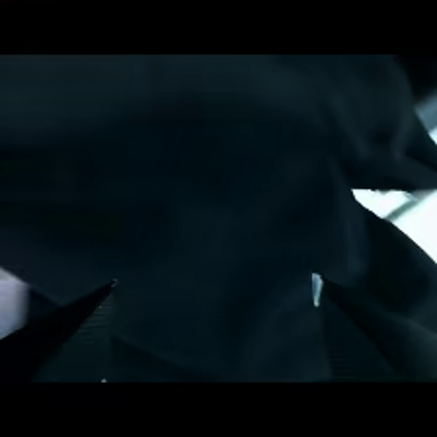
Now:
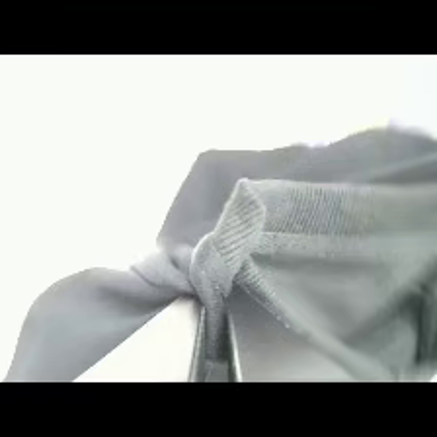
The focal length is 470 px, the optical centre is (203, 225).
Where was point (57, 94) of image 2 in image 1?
out of view
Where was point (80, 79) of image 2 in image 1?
out of view
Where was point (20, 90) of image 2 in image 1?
out of view
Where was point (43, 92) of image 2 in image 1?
out of view
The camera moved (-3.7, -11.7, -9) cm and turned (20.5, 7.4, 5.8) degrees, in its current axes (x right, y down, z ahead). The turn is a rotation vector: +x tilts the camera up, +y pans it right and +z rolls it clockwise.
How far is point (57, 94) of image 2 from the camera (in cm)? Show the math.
In image 1: out of view, so can't triangulate
Estimated depth ≈ 44.2 cm
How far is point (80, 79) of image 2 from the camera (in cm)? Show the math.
In image 1: out of view, so can't triangulate
Estimated depth ≈ 45.0 cm
